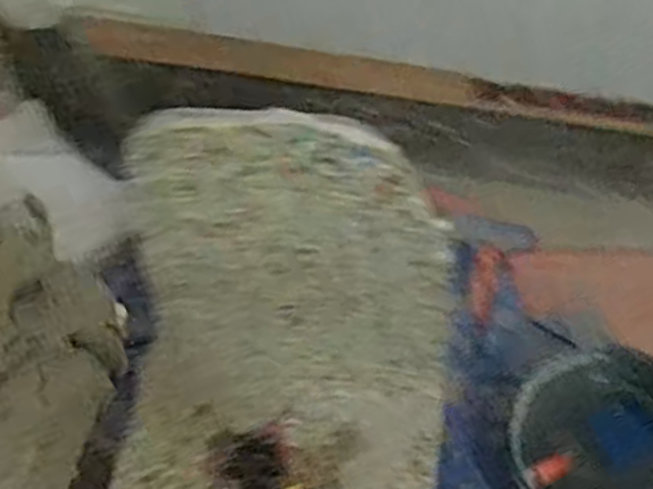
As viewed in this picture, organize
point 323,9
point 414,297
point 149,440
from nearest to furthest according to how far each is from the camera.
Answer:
1. point 414,297
2. point 149,440
3. point 323,9

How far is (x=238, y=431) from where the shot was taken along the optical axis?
116.4 cm

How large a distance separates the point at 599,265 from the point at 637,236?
0.395 feet

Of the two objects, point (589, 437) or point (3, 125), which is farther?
point (3, 125)

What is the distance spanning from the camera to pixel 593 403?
1360 mm

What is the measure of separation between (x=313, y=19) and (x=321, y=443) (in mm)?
856

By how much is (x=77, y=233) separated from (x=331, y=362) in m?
0.892

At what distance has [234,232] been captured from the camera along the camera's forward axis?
105.4 centimetres

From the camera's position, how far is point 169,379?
1.207 meters

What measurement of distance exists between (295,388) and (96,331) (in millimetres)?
937

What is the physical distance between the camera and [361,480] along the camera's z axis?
43.35 inches

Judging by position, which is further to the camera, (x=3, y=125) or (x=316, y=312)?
(x=3, y=125)

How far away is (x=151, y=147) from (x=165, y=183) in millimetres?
47

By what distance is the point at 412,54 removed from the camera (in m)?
1.613

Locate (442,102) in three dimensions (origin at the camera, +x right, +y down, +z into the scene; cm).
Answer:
(24.3, -29.3, 166.5)

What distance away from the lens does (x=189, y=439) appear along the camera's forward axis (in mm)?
1166

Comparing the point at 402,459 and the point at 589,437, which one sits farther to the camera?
the point at 589,437

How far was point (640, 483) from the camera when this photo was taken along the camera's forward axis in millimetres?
1347

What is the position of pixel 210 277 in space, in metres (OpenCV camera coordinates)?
(-0.149, 0.047, 1.114)

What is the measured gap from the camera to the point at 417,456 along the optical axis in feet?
3.656

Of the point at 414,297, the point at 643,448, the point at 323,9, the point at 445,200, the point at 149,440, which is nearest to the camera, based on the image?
the point at 414,297

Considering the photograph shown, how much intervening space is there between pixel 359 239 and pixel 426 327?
0.164 meters

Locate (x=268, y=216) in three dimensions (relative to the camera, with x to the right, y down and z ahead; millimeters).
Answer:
(-67, -33, 1028)
